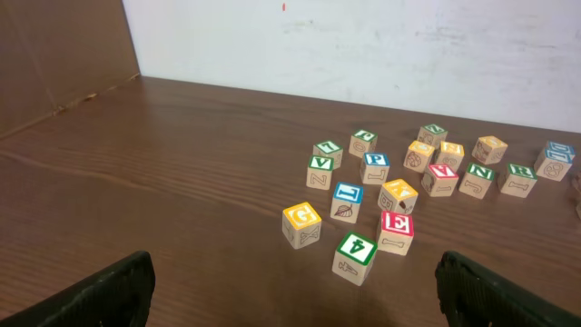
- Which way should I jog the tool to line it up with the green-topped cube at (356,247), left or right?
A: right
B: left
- A
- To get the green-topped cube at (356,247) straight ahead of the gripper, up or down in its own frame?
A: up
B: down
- B
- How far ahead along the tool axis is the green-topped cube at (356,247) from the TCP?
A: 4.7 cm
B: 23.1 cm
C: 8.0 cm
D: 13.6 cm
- D
